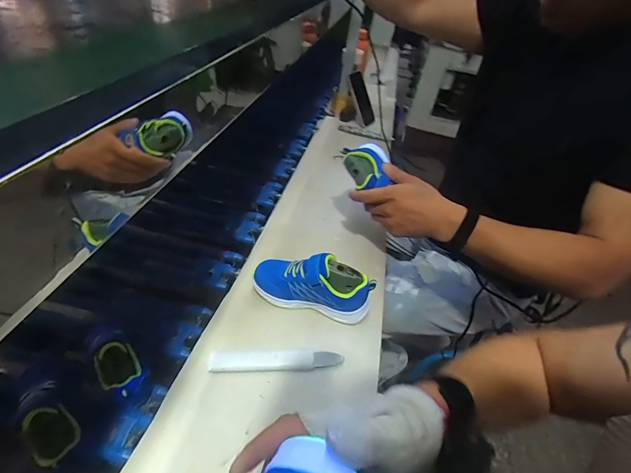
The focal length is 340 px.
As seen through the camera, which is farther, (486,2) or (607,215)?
(486,2)

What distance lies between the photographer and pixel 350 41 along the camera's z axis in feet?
3.439

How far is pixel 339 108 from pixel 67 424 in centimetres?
112.7

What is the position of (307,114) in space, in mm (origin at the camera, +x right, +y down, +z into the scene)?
(-29, -468, 1310)

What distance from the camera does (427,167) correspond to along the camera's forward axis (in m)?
1.867

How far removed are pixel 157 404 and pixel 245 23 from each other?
1.107m

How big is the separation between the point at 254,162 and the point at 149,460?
0.781m

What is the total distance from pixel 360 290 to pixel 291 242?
201mm

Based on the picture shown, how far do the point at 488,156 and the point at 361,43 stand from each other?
54.9cm

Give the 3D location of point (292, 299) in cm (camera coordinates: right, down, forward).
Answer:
(-3.4, 9.3, 50.6)

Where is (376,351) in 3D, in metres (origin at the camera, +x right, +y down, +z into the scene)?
(0.084, 0.159, 0.471)

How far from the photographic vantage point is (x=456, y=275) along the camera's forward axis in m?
0.746

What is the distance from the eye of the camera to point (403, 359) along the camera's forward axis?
108.0 centimetres

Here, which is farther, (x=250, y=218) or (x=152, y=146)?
(x=250, y=218)

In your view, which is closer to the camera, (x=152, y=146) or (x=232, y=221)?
(x=152, y=146)

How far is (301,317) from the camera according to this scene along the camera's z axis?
0.511 m

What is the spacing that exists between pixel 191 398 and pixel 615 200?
603mm

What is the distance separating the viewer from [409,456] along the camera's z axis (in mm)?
226

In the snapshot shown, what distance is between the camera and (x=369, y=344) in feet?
1.571

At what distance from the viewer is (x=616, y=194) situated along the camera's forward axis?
0.461m

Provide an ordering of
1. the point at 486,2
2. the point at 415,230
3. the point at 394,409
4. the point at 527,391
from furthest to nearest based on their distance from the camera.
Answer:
the point at 486,2, the point at 415,230, the point at 527,391, the point at 394,409

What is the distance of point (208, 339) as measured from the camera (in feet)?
1.541

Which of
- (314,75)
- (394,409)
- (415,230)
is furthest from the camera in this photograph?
(314,75)
